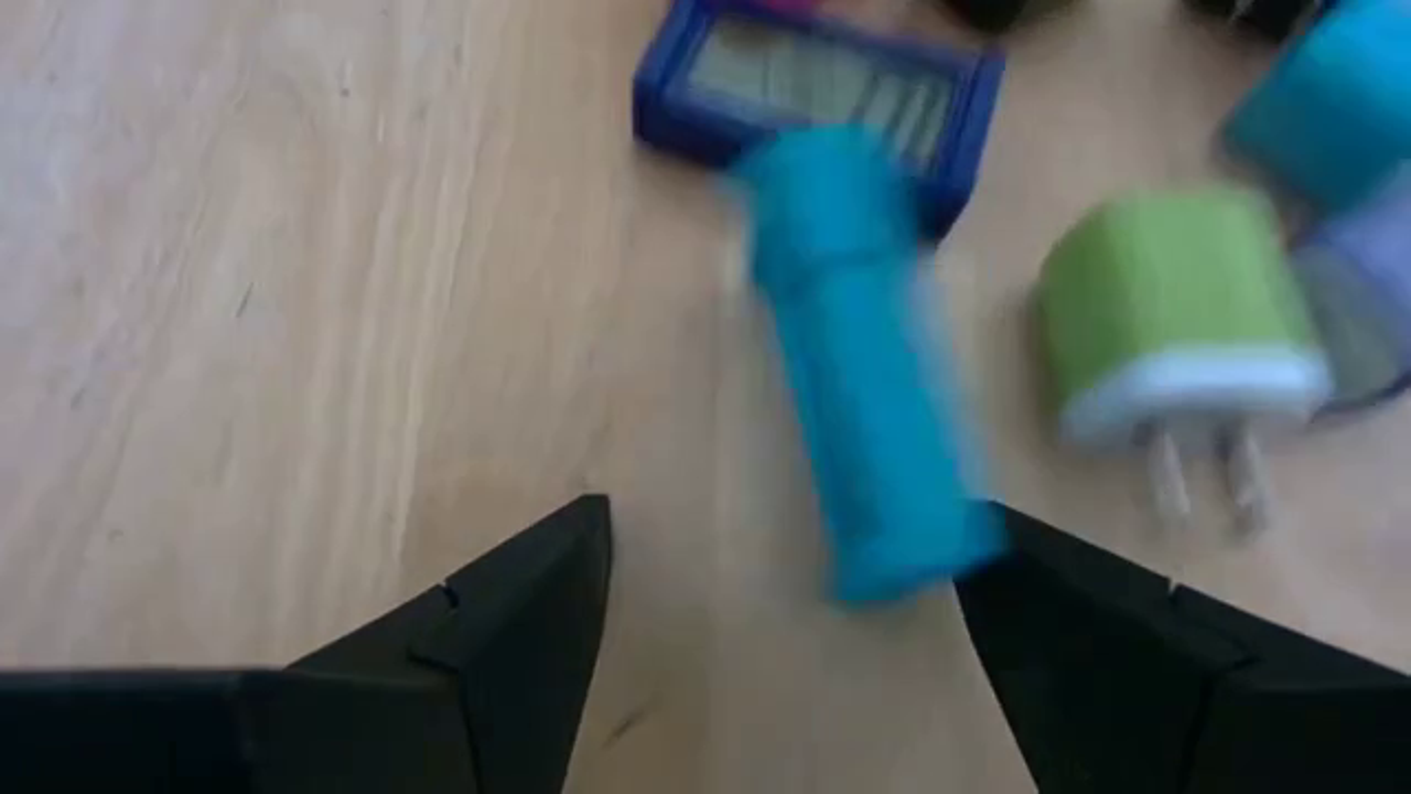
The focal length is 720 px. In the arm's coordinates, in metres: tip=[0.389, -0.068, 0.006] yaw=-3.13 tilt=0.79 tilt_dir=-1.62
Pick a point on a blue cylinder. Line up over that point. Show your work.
Blue cylinder: at (856, 362)
Where the gripper would land: (776, 532)
Gap right in the picture ≈ 0.007 m
Gap up in the picture ≈ 0.016 m
Picture right, in the arm's axes = (cos(yaw), sin(yaw)) = (cos(-3.13), sin(-3.13)) = (-1.000, -0.012)
Picture up, in the arm's axes = (-sin(yaw), cos(yaw)) = (0.012, -1.000)
Move = gap right × picture right + gap up × picture up = 0.007 × (-1.000, -0.012) + 0.016 × (0.012, -1.000) = (-0.007, -0.016) m
New position = tip + move = (0.389, -0.068) + (-0.007, -0.016) = (0.382, -0.084) m
Length of the move = √((-0.007)² + (-0.016)²) = 0.017 m
Lined up to begin with (within 0.02 m)? 0.017 < 0.02, so yes
